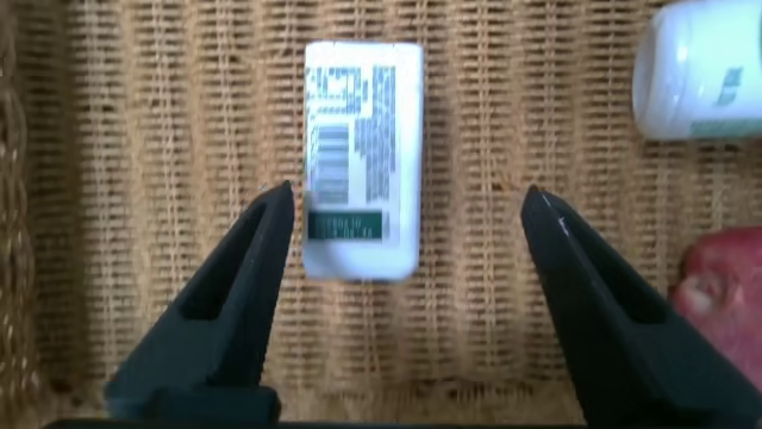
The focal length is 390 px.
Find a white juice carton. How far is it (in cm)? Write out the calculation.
Position in the image: (362, 155)
Edge pixels: (363, 42), (363, 280)
Span in pixels = 280 - 42 = 238 px
Real span ≈ 8.1 cm
Depth = focal length * real span / span in pixels = 390 * 8.1 / 238 = 13.3 cm
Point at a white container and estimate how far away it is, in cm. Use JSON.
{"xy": [703, 66], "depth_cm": 13.1}
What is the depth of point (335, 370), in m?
0.180
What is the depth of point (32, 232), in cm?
16.9
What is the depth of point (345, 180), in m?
0.132
